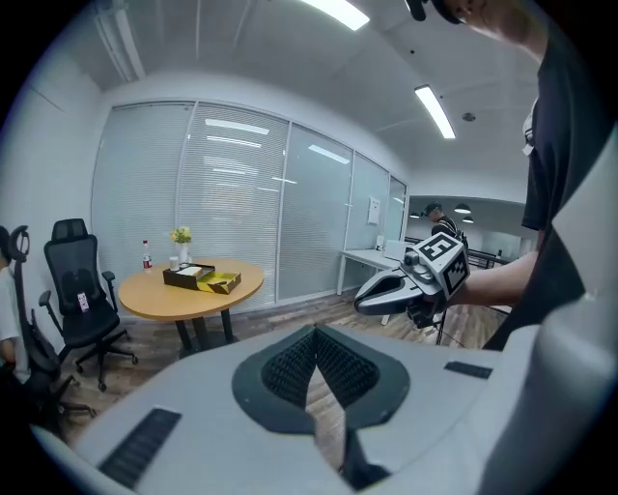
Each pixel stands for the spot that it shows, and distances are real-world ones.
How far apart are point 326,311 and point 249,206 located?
5.308ft

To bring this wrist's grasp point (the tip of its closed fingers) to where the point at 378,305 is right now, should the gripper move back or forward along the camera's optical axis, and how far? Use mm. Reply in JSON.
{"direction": "forward", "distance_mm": 88}

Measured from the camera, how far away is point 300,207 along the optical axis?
1790mm

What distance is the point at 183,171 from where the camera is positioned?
105.7cm

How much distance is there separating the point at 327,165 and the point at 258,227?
127.8 centimetres

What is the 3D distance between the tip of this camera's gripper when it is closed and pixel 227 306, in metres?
0.662

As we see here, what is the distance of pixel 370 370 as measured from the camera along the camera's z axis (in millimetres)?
53

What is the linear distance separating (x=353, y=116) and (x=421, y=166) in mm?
2475

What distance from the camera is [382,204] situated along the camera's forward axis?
8.778 ft

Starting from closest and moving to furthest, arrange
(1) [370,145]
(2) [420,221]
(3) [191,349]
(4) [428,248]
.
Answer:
(4) [428,248]
(3) [191,349]
(1) [370,145]
(2) [420,221]

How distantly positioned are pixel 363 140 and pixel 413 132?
2.184 meters

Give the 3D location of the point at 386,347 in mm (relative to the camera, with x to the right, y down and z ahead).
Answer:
(42, 55, 66)

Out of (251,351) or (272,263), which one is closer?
(251,351)

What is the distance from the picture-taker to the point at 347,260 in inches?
90.61

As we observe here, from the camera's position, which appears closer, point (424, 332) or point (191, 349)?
point (191, 349)

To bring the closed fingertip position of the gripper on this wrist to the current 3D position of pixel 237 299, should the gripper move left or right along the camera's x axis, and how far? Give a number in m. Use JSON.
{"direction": "left", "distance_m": 0.368}

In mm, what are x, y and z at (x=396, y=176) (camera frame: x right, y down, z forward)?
(1934, -1641, 2812)

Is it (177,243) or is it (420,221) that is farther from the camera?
(420,221)

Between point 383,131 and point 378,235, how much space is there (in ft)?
7.413

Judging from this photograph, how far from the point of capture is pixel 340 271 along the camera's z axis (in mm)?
2268

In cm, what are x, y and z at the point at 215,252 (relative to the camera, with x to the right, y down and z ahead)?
(-100.2, 4.0, 138.3)

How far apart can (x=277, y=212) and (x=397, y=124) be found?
3.328 metres

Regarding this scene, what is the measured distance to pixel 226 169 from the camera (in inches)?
50.08

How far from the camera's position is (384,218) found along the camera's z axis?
2.804 meters

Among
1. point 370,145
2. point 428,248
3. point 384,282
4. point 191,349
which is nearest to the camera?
point 428,248

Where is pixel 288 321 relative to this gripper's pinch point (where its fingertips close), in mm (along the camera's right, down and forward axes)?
(-271, 798, 1489)

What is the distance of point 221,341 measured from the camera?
1.116m
